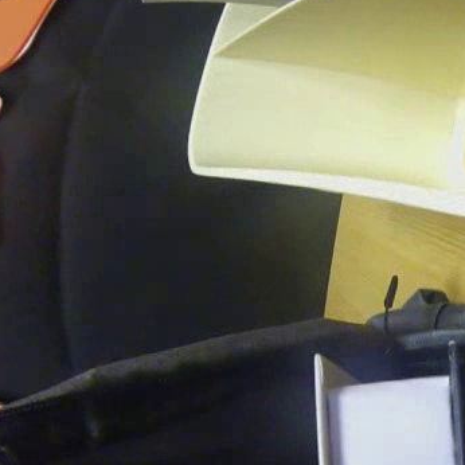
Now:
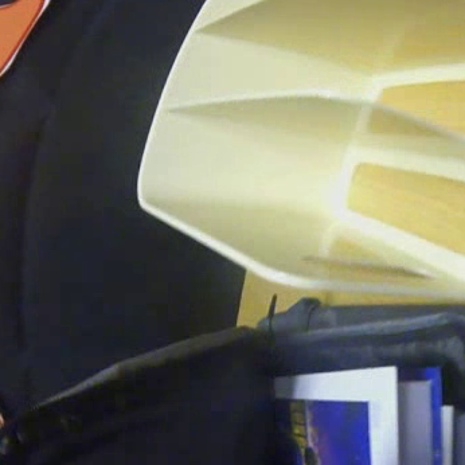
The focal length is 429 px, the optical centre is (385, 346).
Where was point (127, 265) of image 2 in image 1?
[193, 262]
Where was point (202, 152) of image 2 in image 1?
[287, 100]
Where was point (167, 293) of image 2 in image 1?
[243, 293]
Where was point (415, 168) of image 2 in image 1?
out of view
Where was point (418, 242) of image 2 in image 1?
out of view
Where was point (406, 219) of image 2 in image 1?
out of view
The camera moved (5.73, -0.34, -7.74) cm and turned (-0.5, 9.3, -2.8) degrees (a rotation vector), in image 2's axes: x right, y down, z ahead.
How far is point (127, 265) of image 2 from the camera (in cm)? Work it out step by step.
In image 1: (193, 262)
Lens distortion: too large to triangulate
Depth ≈ 46.7 cm
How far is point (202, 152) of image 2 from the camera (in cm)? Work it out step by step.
In image 1: (287, 100)
Lens distortion: too large to triangulate
Depth ≈ 27.8 cm
